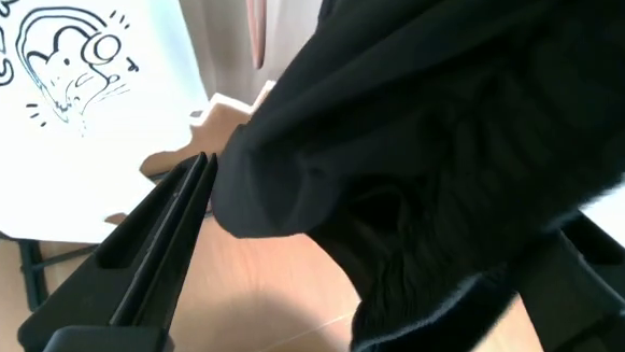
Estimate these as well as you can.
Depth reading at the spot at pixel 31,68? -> 15.1 in.
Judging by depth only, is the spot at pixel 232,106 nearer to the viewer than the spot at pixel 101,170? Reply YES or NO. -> NO.
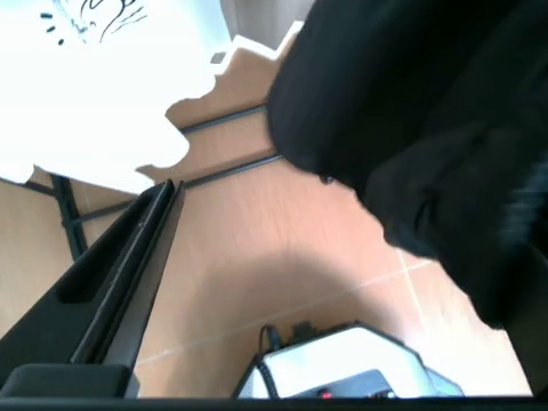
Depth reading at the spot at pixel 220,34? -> 32.0 in.
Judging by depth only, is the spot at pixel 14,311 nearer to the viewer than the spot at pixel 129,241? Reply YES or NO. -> NO.
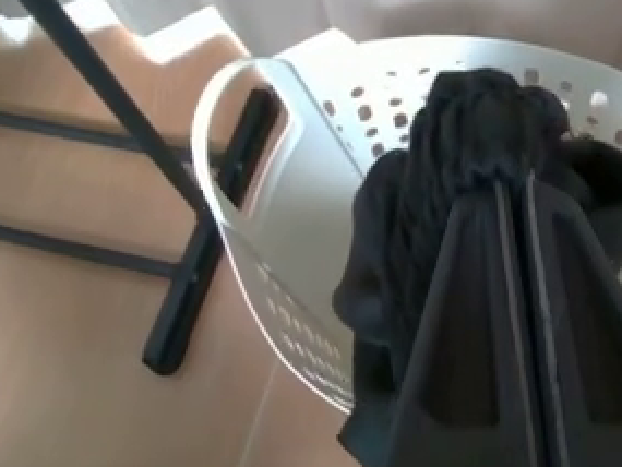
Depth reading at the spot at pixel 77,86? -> 44.6 in.
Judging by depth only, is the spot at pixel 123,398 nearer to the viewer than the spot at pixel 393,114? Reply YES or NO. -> NO.
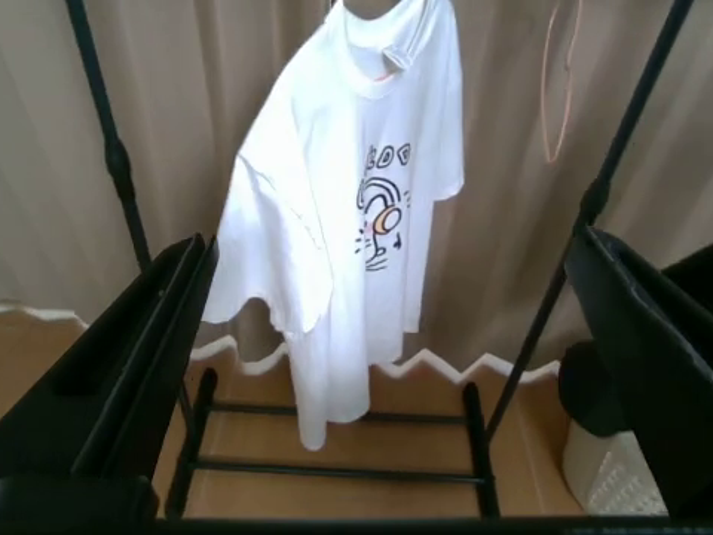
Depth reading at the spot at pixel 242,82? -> 35.1 in.
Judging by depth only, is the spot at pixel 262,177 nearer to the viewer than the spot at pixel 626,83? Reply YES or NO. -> YES.
